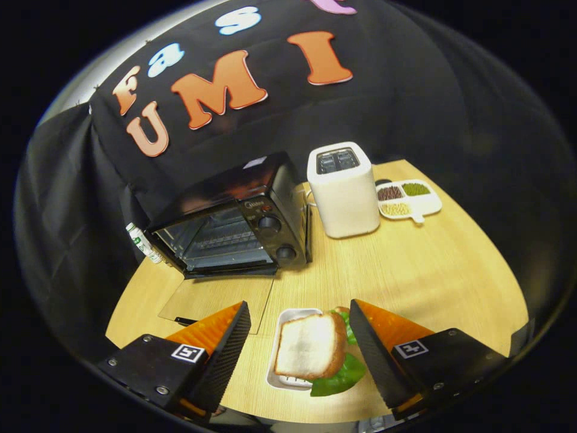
Prompt: Estimate the true distance between the point at (214, 256) and the white toaster at (342, 189). Answer in mm.
Response: The real-world distance between the point at (214, 256) and the white toaster at (342, 189) is approximately 321mm.

Prompt: Can you see whether the point at (459, 220) or the little white tray at (297, 314) is farther from the camera?
Response: For the point at (459, 220) versus the little white tray at (297, 314), the deeper object is the point at (459, 220).

Prompt: Which is closer: the toaster oven at (233, 222), the sandwich at (311, 346)?
Response: When the toaster oven at (233, 222) and the sandwich at (311, 346) are compared by distance to the camera, the closer is the sandwich.

Prompt: Camera distance of the wooden table at (434, 270), in mm?
Response: The camera is separated from the wooden table at (434, 270) by 240mm.

Prompt: Estimate the camera's range to the white toaster at (342, 189). Answer in mm.
Response: The depth of the white toaster at (342, 189) is 308mm.

Prompt: please estimate depth for the point at (329, 98)
Answer in mm.
Response: The distance between the lens and the point at (329, 98) is 520mm.

Prompt: Which is nearer to the camera, would you say: the point at (336, 332) or the point at (214, 256)?
Response: Comparing the point at (336, 332) and the point at (214, 256), the smaller distance from the camera belongs to the point at (336, 332).

Prompt: does the point at (385, 329) exceed 52mm in distance from the camera
Response: Yes.

